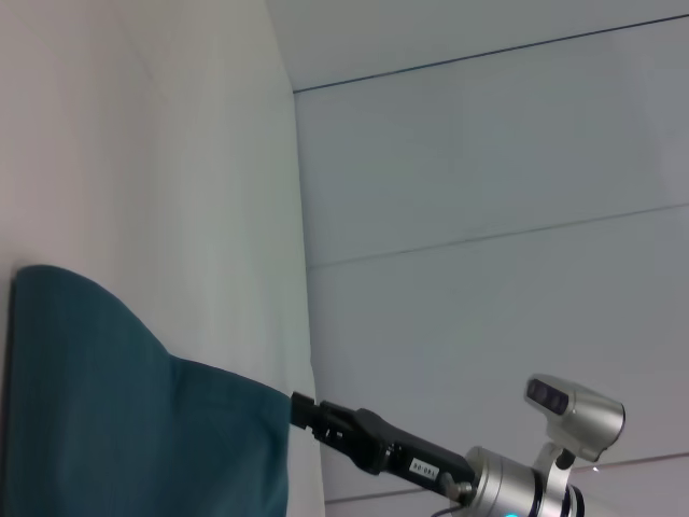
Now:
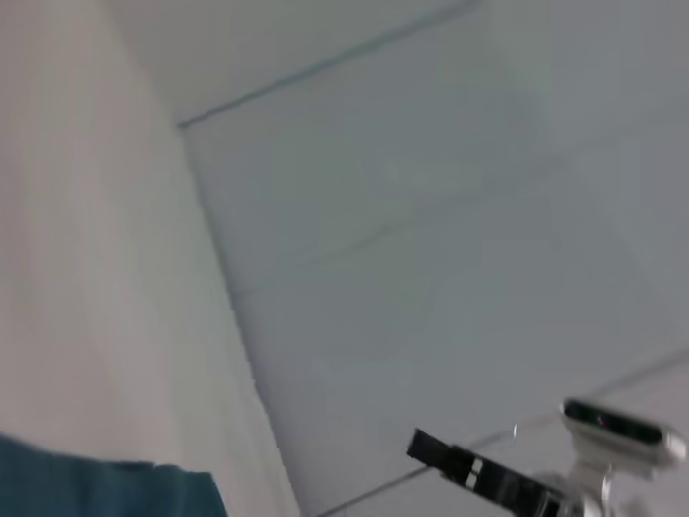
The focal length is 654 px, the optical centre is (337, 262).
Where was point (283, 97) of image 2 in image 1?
[404, 86]
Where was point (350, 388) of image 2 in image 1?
[401, 384]
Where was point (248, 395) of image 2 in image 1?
[303, 363]
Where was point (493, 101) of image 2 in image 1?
[617, 139]
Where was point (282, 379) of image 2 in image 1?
[337, 358]
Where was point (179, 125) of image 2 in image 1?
[294, 90]
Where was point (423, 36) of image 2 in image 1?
[560, 57]
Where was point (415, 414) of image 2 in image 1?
[460, 426]
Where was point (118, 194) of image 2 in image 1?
[239, 137]
